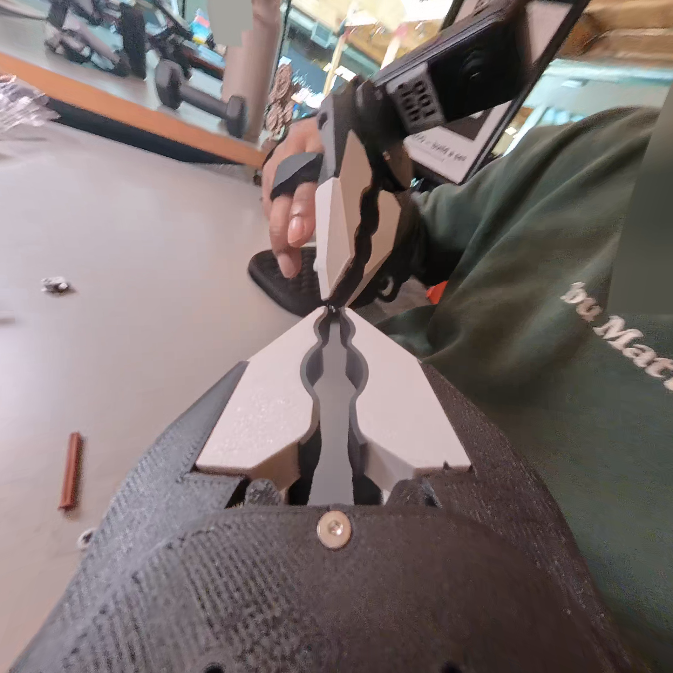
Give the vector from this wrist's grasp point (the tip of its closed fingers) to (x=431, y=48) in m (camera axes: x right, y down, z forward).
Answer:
(0.056, -0.156, 0.015)

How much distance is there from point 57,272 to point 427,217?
42.7 cm

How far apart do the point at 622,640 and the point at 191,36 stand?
148.9cm

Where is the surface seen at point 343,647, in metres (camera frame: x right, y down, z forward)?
(0.001, 0.042, 0.038)

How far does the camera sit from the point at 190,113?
0.560 metres

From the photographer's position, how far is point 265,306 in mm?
307

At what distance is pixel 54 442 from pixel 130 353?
2.76 inches

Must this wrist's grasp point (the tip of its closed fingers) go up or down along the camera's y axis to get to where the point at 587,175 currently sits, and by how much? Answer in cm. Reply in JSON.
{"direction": "up", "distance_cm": 12.0}

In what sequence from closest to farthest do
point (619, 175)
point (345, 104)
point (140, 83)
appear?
1. point (345, 104)
2. point (619, 175)
3. point (140, 83)

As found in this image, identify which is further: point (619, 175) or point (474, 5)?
point (474, 5)

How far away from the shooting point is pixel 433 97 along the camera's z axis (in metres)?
0.185

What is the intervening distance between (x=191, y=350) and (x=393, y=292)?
0.323 metres

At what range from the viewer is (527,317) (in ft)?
0.738

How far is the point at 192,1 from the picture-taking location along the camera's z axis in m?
3.333

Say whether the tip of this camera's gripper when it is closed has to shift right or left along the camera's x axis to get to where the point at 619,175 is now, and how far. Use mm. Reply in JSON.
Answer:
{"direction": "right", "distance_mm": 227}

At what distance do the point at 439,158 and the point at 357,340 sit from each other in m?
0.671

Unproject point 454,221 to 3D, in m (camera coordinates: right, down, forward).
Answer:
(0.162, -0.158, 0.386)

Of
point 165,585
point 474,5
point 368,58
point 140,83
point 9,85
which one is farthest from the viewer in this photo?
point 368,58

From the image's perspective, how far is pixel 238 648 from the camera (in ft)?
0.125

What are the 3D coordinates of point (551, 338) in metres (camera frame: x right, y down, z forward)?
(0.155, 0.001, 0.204)

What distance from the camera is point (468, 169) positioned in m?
0.576

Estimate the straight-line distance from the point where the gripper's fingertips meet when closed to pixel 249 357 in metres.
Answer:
0.124

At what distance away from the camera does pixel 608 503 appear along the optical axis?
158 mm

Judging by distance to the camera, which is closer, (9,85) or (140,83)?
(9,85)

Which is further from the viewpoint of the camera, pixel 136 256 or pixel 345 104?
pixel 136 256

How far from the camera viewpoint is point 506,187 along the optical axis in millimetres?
305

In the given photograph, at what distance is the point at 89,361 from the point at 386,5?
6.775 m
